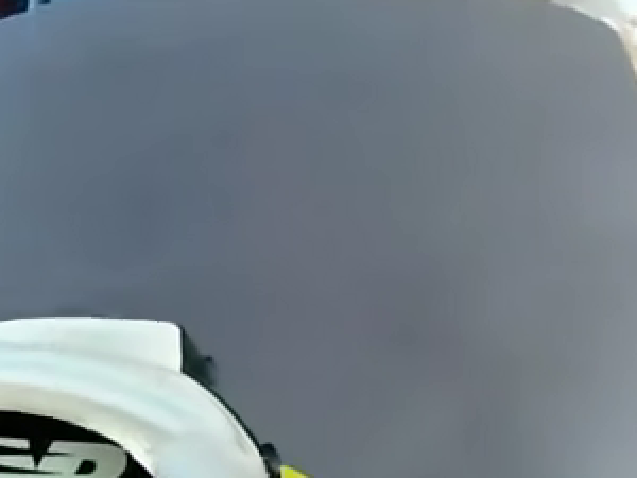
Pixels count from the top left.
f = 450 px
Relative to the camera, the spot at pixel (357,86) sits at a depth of 40.0 centimetres.
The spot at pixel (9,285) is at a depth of 31.5 centimetres.
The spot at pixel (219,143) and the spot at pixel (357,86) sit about 13.8 centimetres from each other.
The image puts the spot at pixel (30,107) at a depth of 33.9 centimetres.
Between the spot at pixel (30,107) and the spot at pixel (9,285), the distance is 16.6 centimetres.
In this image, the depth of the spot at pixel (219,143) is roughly 36.8 centimetres.
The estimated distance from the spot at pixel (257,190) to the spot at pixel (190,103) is 9.9 centimetres.
